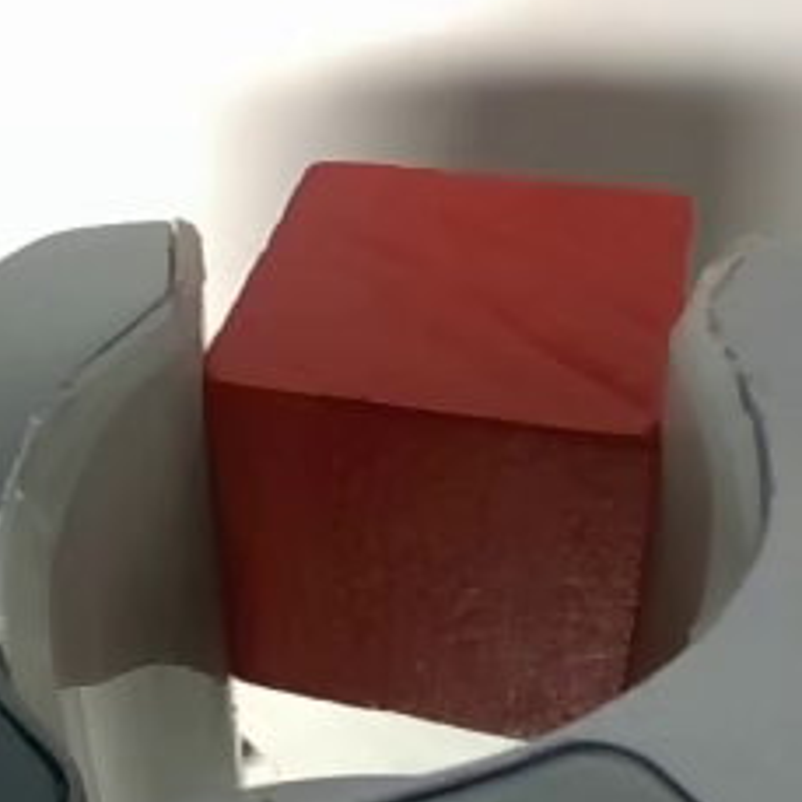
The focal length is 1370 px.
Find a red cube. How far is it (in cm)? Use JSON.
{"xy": [436, 365], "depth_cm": 11.2}
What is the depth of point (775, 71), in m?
0.197
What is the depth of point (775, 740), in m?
0.062
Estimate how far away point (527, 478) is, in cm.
10.8
